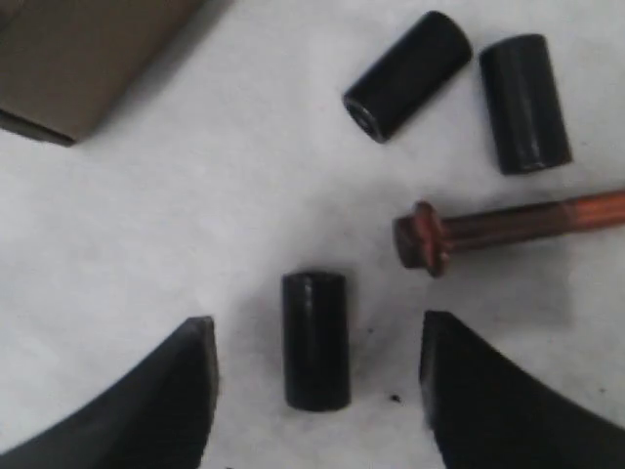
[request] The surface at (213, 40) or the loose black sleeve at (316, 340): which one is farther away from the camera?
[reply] surface at (213, 40)
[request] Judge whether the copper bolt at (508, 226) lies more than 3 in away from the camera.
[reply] yes
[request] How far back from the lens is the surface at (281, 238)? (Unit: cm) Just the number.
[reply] 14.7
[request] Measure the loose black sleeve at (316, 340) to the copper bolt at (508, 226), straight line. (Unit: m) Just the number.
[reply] 0.064
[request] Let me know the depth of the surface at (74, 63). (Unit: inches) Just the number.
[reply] 5.0
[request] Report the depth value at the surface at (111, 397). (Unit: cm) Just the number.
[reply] 8.0
